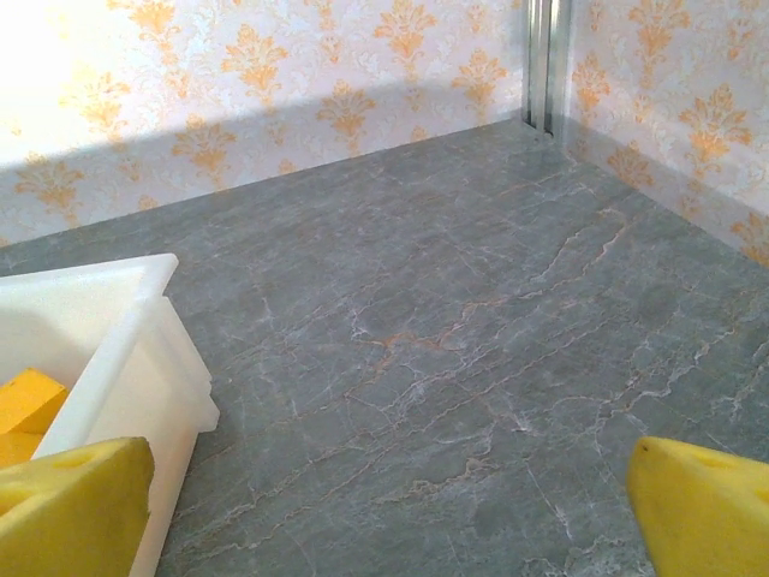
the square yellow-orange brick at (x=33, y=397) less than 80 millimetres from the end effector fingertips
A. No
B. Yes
A. No
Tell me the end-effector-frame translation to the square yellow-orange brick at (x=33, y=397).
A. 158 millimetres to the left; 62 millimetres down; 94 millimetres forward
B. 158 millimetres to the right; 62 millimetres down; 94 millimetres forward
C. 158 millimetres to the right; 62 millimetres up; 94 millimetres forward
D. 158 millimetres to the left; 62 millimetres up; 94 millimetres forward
A. 158 millimetres to the left; 62 millimetres down; 94 millimetres forward
